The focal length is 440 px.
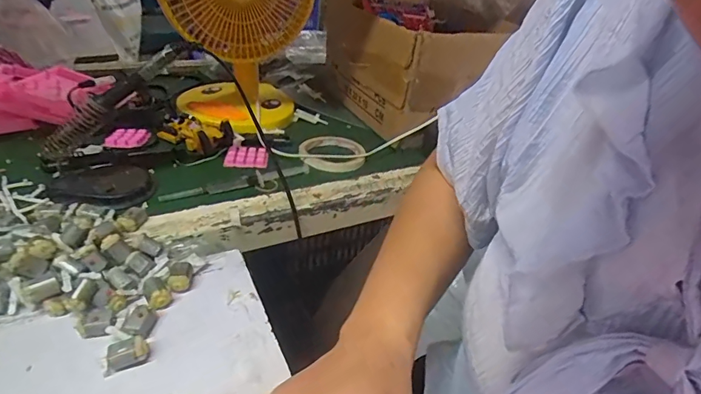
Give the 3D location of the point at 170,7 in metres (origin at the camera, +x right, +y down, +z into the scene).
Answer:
(-0.234, -0.246, 0.567)

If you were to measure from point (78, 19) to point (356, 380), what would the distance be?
1.106m

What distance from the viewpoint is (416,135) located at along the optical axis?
0.692 meters

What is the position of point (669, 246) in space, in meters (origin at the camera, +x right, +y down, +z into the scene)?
(0.124, 0.019, 0.169)

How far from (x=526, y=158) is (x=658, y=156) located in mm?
80

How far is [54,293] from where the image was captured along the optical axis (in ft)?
1.233

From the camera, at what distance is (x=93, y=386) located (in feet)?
1.091

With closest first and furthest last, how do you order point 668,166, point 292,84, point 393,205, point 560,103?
1. point 668,166
2. point 560,103
3. point 393,205
4. point 292,84

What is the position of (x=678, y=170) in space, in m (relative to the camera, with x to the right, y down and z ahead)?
(0.130, -0.011, 0.173)

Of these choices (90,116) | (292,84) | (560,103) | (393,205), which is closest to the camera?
(560,103)

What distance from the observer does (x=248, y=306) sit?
40.8cm

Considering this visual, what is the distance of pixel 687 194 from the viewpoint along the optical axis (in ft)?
0.554

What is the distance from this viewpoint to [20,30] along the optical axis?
821 millimetres

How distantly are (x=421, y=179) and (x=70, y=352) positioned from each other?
33.1cm

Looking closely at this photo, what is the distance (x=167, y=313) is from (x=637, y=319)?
0.356 metres

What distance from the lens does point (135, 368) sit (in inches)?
13.57

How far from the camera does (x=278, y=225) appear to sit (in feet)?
1.696

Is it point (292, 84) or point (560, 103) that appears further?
point (292, 84)

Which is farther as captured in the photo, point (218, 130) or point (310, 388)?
point (218, 130)

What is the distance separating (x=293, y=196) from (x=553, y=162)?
0.354m

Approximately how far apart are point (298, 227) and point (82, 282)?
0.232 meters

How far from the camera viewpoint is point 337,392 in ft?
0.768

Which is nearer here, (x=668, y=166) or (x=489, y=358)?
(x=668, y=166)
